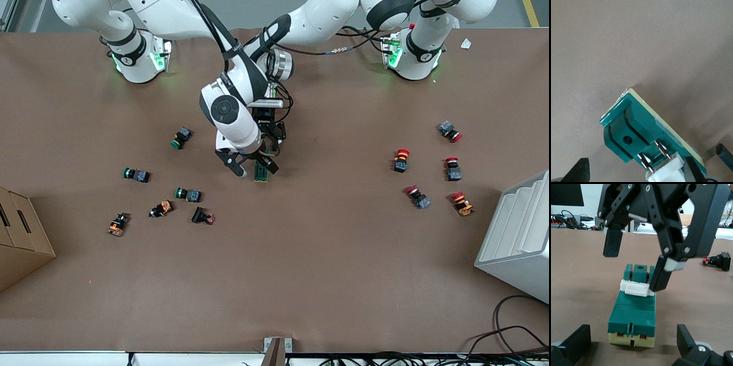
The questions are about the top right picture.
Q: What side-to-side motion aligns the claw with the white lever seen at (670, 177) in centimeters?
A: Right by 3.2 centimetres
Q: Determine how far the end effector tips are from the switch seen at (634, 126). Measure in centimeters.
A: Around 4.7 centimetres
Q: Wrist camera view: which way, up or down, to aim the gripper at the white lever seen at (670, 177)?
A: Down
